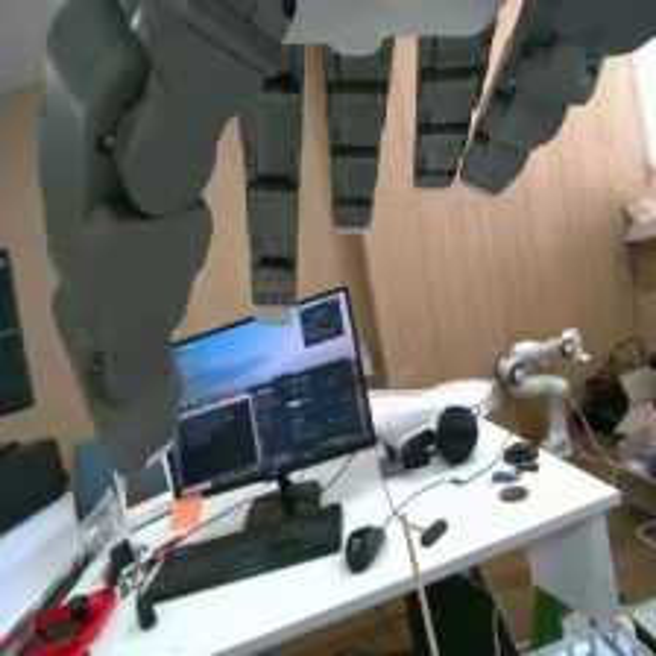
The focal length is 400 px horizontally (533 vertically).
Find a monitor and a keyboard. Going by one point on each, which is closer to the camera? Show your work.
Monitor: at (262, 402), depth ~ 104.8 cm
Keyboard: at (253, 552), depth ~ 87.3 cm
Depths: 87.3 < 104.8
Answer: keyboard
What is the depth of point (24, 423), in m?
2.578
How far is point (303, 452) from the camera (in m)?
1.030
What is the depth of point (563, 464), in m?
0.866
